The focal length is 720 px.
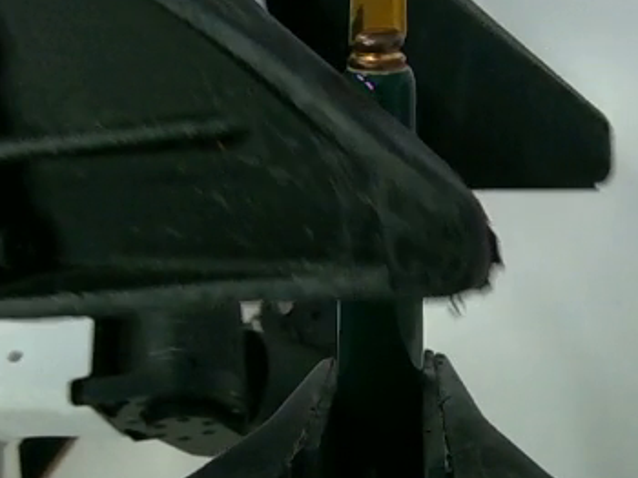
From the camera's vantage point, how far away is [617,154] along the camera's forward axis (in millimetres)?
327

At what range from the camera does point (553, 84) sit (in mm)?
130

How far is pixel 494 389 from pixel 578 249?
80 mm

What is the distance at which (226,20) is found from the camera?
9.2 cm

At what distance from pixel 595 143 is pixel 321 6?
0.064 meters

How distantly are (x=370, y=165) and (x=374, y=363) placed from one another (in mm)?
42

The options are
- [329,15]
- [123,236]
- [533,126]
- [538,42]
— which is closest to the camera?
[123,236]

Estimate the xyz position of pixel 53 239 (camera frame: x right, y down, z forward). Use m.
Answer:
(-0.041, 0.000, 0.119)

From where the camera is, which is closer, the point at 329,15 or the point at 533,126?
the point at 533,126

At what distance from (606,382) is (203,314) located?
0.633 ft

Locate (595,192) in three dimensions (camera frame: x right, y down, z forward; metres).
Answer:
(0.131, -0.022, 0.330)

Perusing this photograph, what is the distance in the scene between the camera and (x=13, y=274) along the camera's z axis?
119 millimetres

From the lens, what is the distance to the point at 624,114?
1.081 feet

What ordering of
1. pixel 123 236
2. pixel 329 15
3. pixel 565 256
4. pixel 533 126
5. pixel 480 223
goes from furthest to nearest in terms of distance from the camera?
pixel 565 256
pixel 329 15
pixel 533 126
pixel 123 236
pixel 480 223

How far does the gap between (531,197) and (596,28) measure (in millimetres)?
93

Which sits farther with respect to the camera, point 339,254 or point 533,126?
point 533,126

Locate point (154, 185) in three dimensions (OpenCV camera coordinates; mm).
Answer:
(-23, -7, 106)

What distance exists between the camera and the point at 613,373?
0.296 metres

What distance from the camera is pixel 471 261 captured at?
87 millimetres

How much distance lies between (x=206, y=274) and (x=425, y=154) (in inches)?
1.42

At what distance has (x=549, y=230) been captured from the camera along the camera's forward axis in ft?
1.137

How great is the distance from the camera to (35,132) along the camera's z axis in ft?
0.372

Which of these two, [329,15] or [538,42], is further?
[538,42]
